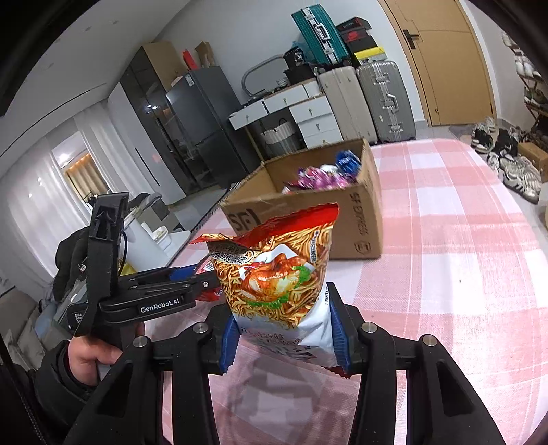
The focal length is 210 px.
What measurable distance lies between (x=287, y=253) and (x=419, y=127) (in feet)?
9.48

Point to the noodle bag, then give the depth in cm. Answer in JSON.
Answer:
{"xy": [274, 274], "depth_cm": 8.6}

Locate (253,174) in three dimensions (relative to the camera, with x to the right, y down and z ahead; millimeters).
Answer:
(-59, -121, 390)

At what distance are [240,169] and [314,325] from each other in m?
2.71

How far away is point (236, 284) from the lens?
0.09 metres

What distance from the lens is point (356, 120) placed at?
5.654 ft

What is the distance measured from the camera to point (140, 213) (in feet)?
4.48

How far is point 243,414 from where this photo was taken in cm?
15.8

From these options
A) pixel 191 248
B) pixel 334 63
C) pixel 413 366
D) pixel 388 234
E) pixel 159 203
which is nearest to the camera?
pixel 413 366

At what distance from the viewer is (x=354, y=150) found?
30.9 cm

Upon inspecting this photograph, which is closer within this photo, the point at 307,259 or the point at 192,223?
the point at 307,259

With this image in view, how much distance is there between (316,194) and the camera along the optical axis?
0.20 meters

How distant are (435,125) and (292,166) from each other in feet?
9.20

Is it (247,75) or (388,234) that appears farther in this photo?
(247,75)

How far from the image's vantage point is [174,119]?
244.9 centimetres

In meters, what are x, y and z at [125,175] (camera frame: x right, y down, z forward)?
(-2.924, -1.137, 2.929)

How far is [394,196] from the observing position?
33.0 cm

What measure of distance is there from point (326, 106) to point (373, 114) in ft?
1.49
